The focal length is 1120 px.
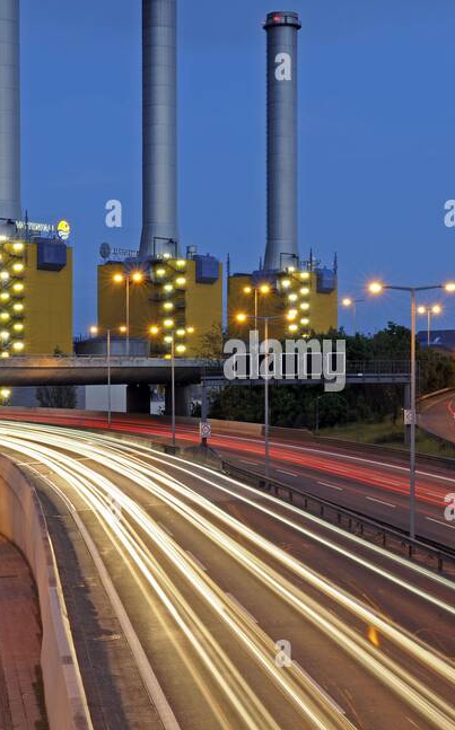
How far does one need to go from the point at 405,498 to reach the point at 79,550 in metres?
20.3

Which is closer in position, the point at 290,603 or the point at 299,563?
the point at 290,603

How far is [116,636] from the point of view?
26.6 m

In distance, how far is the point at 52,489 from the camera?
55353mm

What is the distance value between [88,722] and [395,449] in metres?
61.3

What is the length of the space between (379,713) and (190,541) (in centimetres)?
2195

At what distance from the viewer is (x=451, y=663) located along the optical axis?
23.0m

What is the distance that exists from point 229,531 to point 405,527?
7.13 m

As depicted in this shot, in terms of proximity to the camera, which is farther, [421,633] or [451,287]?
[451,287]

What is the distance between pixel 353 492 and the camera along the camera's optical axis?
56.6 m

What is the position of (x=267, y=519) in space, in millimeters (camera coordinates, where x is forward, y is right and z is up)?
(46360, 1647, -6457)

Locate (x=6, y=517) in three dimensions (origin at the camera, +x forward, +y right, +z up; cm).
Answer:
(5934, -1160, -806)

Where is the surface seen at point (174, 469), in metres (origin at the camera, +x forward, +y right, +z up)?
(63.72, -2.99, -6.01)

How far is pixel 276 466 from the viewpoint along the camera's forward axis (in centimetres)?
6711

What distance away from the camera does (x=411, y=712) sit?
19.8 meters

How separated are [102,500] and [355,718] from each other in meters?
33.8

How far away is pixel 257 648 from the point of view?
2517 cm

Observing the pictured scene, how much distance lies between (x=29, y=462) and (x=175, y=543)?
27.2 metres

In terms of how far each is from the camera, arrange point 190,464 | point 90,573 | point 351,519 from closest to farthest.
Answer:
1. point 90,573
2. point 351,519
3. point 190,464

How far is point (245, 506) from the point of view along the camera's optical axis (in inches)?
1985

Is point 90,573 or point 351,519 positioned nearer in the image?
point 90,573

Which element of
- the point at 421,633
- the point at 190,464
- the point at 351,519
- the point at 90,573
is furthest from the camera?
the point at 190,464

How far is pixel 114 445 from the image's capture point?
80022mm
